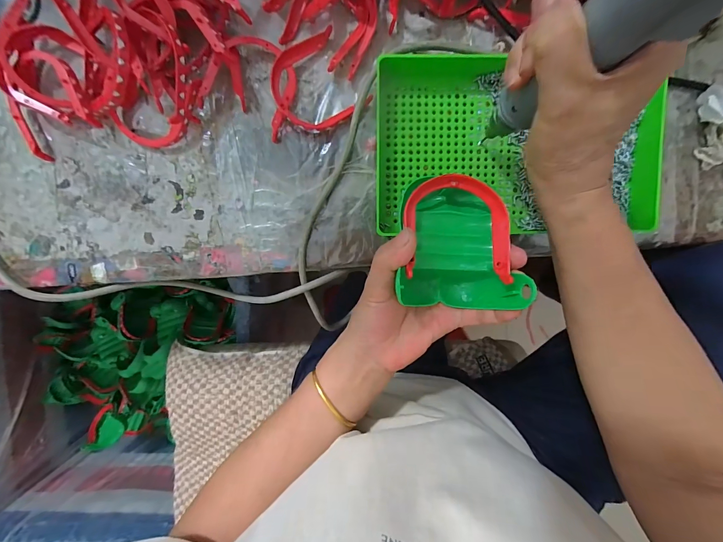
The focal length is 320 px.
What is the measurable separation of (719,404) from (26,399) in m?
1.13

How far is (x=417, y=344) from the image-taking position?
0.25 meters

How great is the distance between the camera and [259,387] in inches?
19.14

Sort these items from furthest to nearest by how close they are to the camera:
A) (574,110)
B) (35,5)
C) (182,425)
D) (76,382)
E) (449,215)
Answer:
(76,382), (182,425), (35,5), (449,215), (574,110)

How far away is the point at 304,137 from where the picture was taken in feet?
0.98

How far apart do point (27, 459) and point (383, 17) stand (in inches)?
44.27

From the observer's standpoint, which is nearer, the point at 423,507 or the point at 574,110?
the point at 574,110

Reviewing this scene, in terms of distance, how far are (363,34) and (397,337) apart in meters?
0.27

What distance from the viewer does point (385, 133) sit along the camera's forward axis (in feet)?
0.95

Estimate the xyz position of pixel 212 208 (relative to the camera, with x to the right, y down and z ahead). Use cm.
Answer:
(-14.3, -6.0, 30.4)

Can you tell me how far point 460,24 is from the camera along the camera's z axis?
0.974 feet

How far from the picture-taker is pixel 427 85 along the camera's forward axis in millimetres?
289

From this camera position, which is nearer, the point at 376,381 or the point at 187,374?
the point at 376,381

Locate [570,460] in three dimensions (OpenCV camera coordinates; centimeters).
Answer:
(22.6, 20.4, 34.2)

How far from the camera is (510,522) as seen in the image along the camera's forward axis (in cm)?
18.1

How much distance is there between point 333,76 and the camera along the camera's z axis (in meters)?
0.30

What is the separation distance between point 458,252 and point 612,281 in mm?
99

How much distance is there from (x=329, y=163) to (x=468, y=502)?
0.934 ft

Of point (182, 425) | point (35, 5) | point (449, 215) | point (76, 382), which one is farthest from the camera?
point (76, 382)

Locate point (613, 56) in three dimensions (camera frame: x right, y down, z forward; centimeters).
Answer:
(12.0, -10.2, 15.1)

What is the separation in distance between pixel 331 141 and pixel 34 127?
0.876ft

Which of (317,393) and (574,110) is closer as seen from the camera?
(574,110)

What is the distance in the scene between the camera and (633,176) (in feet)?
0.96
